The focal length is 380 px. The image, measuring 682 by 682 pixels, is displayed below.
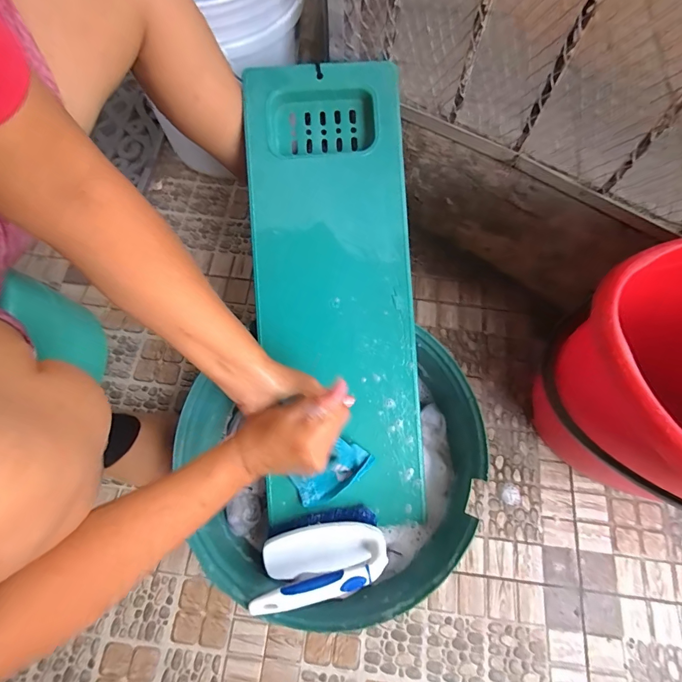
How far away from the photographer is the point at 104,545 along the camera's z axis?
26.2 centimetres

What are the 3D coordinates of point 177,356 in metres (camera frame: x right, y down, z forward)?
(-0.264, 0.025, 0.611)

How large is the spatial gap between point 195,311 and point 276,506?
282 millimetres

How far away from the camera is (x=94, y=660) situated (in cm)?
46.9

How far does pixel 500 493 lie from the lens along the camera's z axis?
540mm

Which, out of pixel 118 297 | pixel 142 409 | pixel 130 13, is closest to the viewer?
pixel 118 297

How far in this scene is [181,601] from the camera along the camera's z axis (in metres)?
0.493

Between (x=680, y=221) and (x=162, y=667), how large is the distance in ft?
2.672

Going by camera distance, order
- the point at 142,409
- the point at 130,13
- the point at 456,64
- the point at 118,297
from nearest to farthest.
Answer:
the point at 118,297, the point at 130,13, the point at 456,64, the point at 142,409

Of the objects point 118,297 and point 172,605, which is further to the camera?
point 172,605

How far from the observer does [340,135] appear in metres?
0.505

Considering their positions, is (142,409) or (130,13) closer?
(130,13)

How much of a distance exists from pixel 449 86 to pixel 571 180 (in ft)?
0.632

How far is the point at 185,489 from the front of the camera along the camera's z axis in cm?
30.0

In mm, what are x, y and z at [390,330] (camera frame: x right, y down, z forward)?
(62, -14, 474)

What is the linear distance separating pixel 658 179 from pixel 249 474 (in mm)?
529

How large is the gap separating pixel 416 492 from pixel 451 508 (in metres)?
0.045

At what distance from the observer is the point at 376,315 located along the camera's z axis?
18.62 inches

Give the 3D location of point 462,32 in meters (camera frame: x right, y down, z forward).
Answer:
(0.134, -0.341, 0.416)

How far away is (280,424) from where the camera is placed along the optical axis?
1.042ft

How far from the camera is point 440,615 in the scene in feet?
1.599

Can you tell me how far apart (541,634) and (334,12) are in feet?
2.691

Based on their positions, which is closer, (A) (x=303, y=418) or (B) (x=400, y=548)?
(A) (x=303, y=418)
